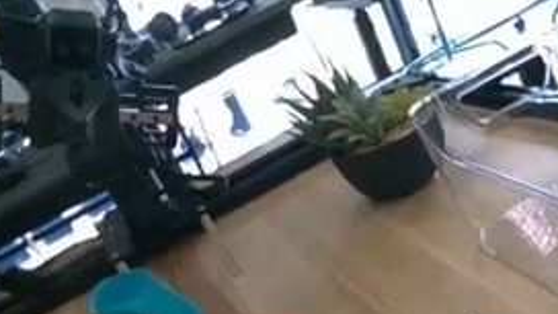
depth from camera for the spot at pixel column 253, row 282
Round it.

58 cm.

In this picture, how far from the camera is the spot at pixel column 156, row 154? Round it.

74 cm.

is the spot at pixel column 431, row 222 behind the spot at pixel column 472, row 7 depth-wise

No.

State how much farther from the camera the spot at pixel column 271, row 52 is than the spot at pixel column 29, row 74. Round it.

57 cm.

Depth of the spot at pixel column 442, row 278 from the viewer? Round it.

46 cm.

